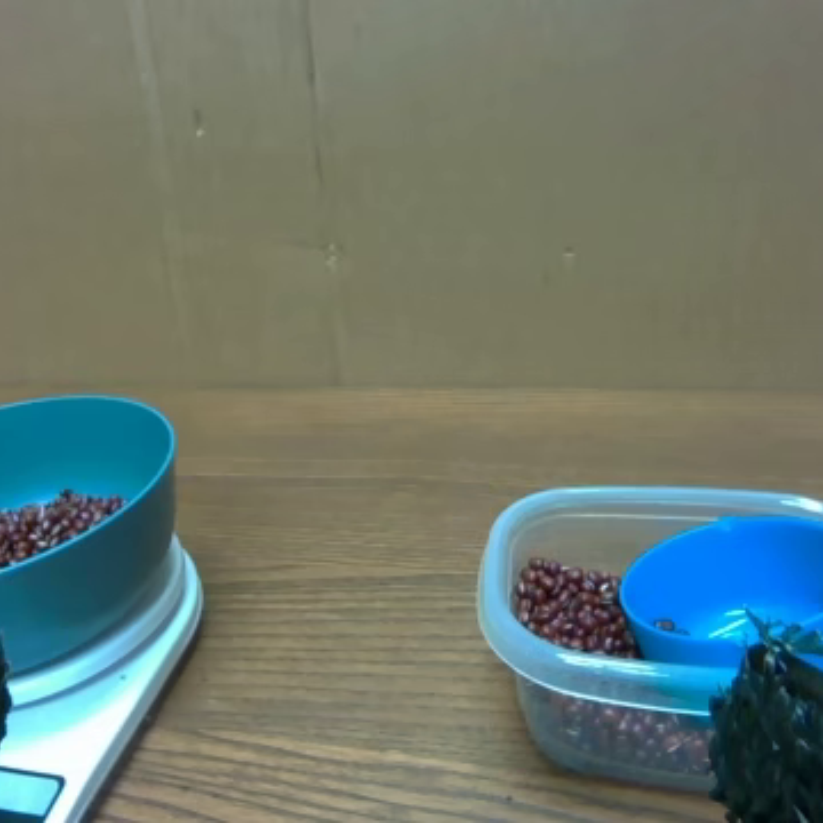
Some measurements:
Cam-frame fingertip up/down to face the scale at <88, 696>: down
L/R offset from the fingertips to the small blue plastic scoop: right by 166 mm
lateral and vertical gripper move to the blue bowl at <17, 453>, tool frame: left by 199 mm, then down by 121 mm
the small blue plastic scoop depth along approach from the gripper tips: 175 mm
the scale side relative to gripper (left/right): left
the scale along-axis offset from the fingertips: 163 mm
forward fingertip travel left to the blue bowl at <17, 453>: 287 mm
